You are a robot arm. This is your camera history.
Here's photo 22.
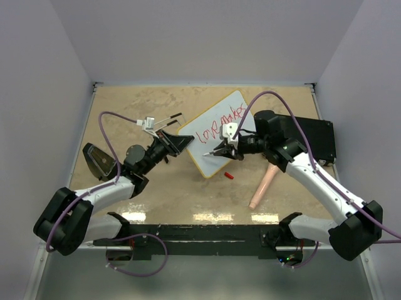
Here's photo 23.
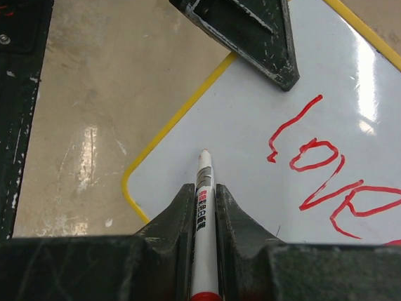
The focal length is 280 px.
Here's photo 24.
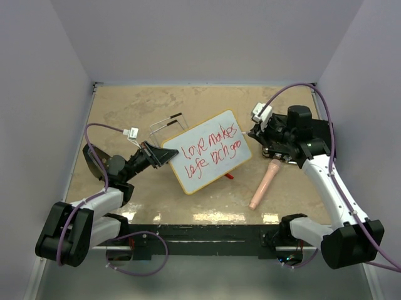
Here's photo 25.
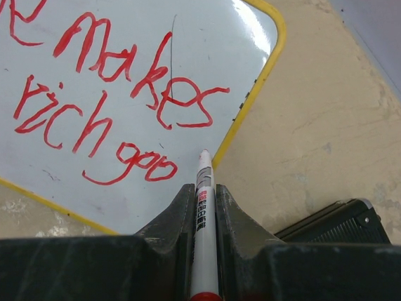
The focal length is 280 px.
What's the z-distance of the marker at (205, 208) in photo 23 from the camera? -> about 11.5 centimetres
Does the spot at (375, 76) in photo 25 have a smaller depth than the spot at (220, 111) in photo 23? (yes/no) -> no
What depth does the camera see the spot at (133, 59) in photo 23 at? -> about 42.8 centimetres
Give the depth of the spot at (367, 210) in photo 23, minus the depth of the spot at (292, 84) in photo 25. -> -26.7 centimetres
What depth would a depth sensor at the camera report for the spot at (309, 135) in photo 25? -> about 42.3 centimetres
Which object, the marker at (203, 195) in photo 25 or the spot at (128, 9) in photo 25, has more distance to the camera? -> the spot at (128, 9) in photo 25
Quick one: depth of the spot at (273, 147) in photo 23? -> about 18.5 centimetres
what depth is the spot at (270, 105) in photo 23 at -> about 18.2 centimetres
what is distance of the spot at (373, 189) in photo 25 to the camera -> about 42.2 centimetres
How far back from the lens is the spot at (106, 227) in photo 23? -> about 34.3 centimetres
